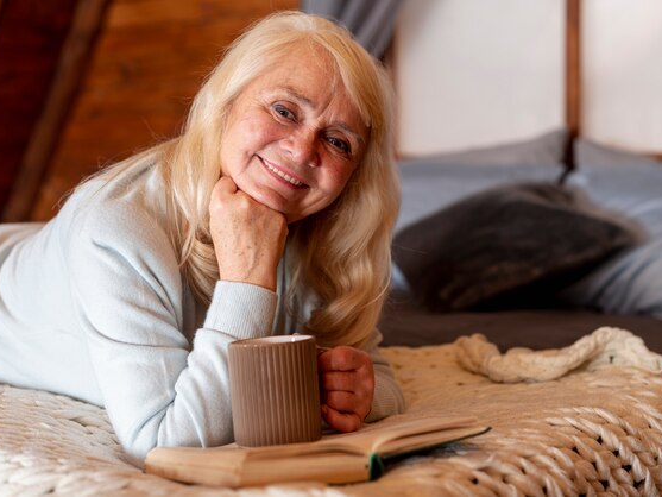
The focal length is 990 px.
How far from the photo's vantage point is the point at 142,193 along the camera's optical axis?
52.9 inches

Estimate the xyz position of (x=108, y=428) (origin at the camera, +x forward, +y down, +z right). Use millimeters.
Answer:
(1274, 231, -285)

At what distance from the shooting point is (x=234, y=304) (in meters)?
1.19

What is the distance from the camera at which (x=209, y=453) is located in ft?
3.13

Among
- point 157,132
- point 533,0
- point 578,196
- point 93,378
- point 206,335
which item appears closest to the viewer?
point 206,335

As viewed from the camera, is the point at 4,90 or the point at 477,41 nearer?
the point at 477,41

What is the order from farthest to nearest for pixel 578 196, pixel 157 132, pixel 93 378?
pixel 157 132 → pixel 578 196 → pixel 93 378

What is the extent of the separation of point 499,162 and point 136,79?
1.80 m

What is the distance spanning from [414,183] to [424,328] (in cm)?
85

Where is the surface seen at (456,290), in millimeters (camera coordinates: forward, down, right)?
(2279, 97, 289)

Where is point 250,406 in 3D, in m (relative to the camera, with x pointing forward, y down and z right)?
(1.03, 0.16, -0.08)

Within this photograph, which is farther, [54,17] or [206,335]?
[54,17]

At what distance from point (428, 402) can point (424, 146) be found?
1985mm

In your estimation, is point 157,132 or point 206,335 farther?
point 157,132

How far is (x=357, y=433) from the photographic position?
3.49 ft

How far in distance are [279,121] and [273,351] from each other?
401 millimetres

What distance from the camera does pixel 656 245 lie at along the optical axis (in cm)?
223

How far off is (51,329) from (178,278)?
0.30 meters

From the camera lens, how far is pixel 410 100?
134 inches

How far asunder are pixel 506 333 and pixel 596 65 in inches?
51.7

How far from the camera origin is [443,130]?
334 cm

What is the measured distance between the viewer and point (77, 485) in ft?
2.99

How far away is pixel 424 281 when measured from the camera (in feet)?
7.75
